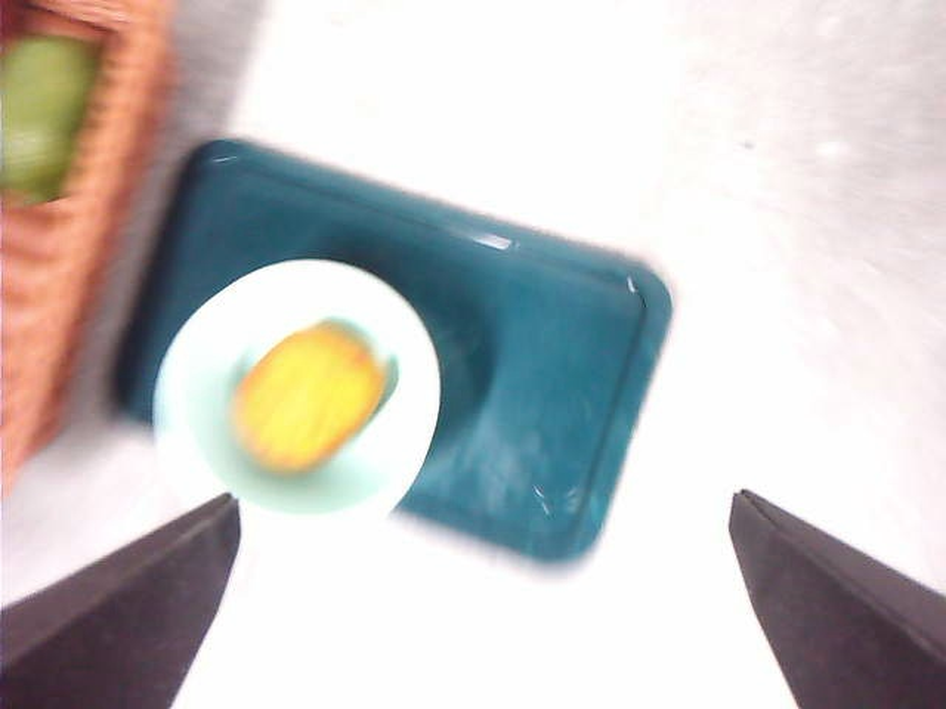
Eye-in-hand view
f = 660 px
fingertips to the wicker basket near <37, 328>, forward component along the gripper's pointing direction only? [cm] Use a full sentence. Ignoring sideways offset, the wicker basket near <37, 328> is ahead of the fingertips along the gripper's axis by 17.5 cm.
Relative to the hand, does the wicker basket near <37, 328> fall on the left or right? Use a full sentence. Measured against the claw, the wicker basket near <37, 328> lies left.
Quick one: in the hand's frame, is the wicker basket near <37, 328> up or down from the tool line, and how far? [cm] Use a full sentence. The gripper's vertical error to the wicker basket near <37, 328>, expressed in its own frame, is 2.5 cm down.
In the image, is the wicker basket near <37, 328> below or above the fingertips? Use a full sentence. The wicker basket near <37, 328> appears above the fingertips in the image.
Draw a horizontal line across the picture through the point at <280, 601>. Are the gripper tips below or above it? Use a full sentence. In the picture, the gripper tips are above the point at <280, 601>.
